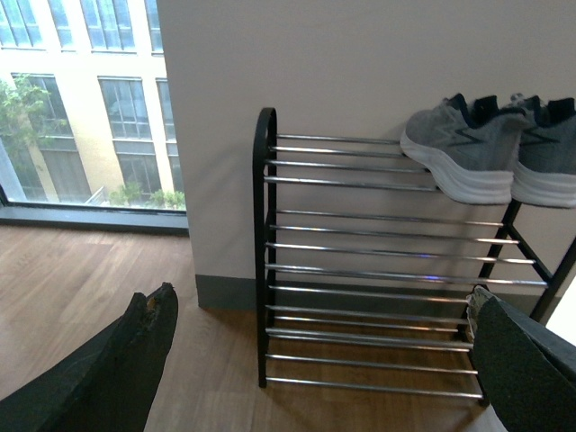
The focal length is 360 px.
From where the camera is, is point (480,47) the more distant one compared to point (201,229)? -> no
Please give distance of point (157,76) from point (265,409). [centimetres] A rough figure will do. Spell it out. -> ninety-four centimetres
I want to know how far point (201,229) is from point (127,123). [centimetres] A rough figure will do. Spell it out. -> sixty-two centimetres
